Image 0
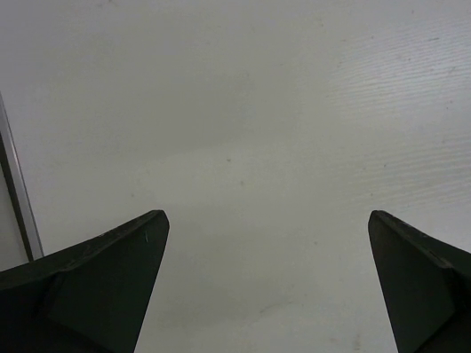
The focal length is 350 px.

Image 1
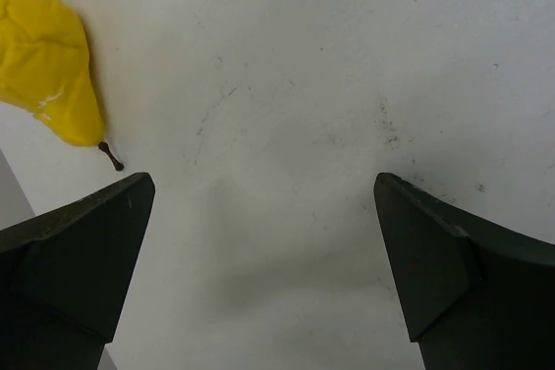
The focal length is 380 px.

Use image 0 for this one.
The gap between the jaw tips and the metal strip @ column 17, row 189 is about 307 mm.
